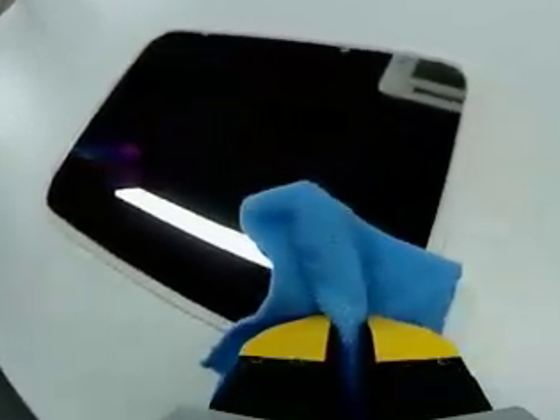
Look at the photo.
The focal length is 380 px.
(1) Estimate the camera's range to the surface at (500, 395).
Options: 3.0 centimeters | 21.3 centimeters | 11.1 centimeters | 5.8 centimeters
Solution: 11.1 centimeters
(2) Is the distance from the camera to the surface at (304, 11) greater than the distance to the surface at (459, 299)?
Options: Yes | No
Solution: Yes
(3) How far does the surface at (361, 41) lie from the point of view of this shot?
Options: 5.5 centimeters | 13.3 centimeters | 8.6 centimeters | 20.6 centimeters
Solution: 20.6 centimeters
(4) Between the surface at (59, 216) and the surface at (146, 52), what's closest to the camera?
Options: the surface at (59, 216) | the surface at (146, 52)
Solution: the surface at (59, 216)
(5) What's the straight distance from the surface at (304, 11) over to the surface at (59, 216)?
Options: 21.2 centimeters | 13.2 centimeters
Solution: 21.2 centimeters
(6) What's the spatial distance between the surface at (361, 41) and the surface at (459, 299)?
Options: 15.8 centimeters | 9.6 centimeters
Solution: 15.8 centimeters
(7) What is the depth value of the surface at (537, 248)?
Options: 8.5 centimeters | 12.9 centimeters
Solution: 12.9 centimeters
